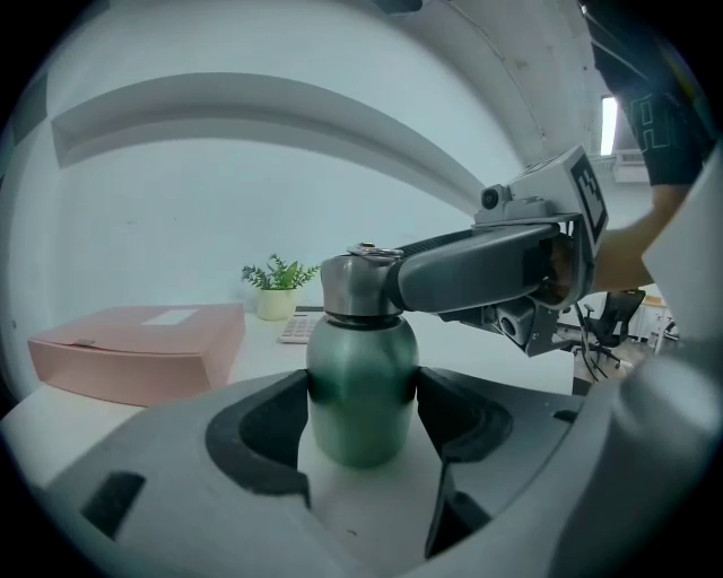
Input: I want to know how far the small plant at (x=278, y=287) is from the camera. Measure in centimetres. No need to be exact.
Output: 43 centimetres.
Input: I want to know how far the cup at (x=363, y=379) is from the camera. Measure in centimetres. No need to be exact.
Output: 7 centimetres.
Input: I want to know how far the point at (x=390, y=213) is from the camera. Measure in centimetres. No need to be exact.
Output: 68 centimetres.
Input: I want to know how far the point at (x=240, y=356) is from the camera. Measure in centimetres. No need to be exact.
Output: 22 centimetres.
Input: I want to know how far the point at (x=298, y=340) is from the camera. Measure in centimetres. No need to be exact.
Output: 28 centimetres.
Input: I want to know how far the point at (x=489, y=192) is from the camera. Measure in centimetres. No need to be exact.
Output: 11 centimetres.
